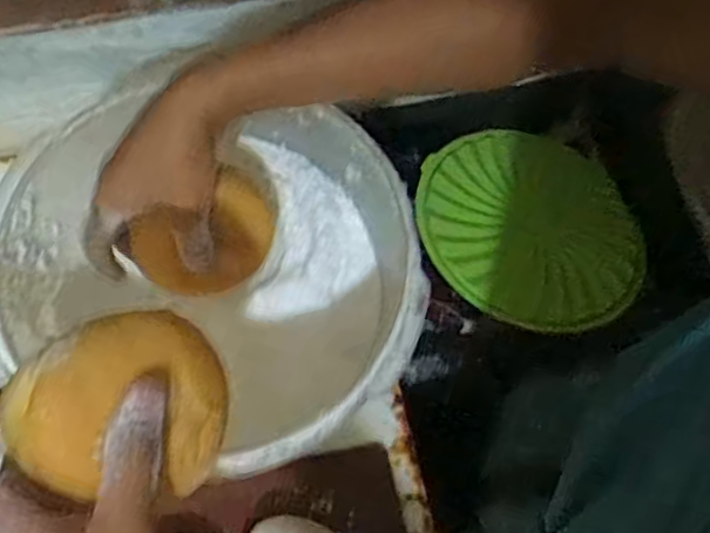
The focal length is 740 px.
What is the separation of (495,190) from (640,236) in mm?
169

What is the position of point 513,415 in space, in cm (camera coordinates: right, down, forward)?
(14.4, 13.5, 67.1)

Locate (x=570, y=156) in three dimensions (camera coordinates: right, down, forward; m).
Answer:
(0.247, -0.125, 0.840)

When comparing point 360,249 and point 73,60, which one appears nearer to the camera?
point 360,249

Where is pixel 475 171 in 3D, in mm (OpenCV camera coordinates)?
(130, -101, 789)

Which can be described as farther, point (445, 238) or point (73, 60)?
point (445, 238)

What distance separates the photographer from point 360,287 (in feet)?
1.769

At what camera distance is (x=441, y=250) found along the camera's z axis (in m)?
0.737

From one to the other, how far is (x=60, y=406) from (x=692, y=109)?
65.6 centimetres

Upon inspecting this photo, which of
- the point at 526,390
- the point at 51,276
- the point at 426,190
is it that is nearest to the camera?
the point at 51,276

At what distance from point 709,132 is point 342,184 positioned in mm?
418

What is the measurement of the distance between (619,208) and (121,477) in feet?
2.251

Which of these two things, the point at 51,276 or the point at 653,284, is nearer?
the point at 51,276

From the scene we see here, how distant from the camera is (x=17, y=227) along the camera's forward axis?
1.456 ft

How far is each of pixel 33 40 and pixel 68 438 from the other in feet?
1.384

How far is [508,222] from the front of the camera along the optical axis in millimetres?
771

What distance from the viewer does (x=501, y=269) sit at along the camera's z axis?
29.18 inches

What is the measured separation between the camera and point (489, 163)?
0.802 meters

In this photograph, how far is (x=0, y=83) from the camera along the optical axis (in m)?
0.622

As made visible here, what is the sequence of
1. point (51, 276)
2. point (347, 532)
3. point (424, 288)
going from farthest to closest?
point (347, 532), point (51, 276), point (424, 288)

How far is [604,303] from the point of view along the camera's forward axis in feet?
2.427

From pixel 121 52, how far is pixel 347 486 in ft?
1.345

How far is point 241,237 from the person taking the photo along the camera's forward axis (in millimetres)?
477
